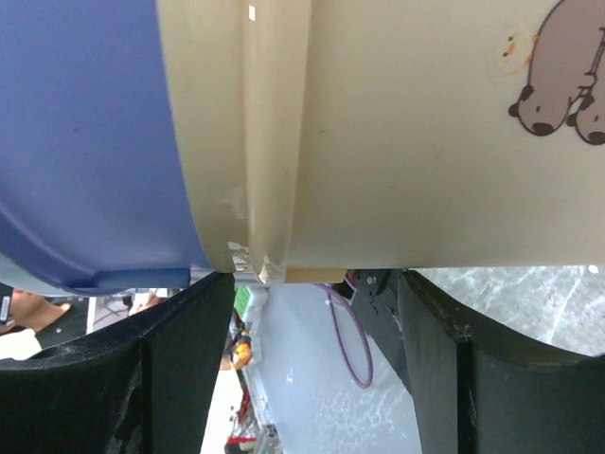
<question>Tell me the distance from the viewpoint to point (485, 153).</question>
<answer>~79 mm.</answer>
<question>How far is point (396, 78) from me, looking through this camera?</question>
<answer>~69 mm.</answer>
<question>What depth would a depth sensor at the camera report for point (480, 96)?</question>
<answer>~71 mm.</answer>
